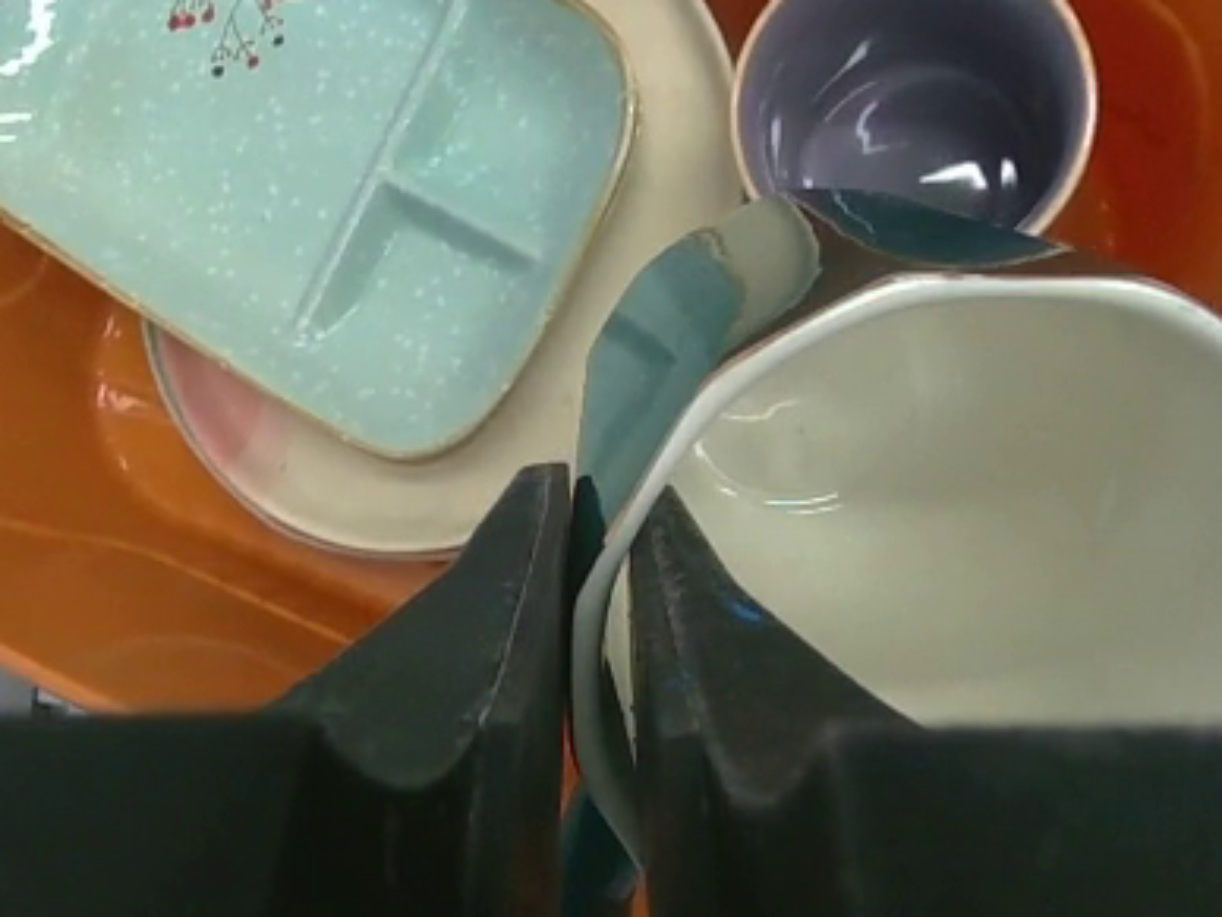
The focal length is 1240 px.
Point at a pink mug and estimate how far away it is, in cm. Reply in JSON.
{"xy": [918, 77], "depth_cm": 36.1}
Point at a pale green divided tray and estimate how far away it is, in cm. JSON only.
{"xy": [294, 111], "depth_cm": 36.6}
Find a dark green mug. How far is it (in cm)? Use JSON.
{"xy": [1047, 518], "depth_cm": 15.9}
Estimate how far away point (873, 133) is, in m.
0.388
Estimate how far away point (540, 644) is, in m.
0.098
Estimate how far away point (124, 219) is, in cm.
37.4
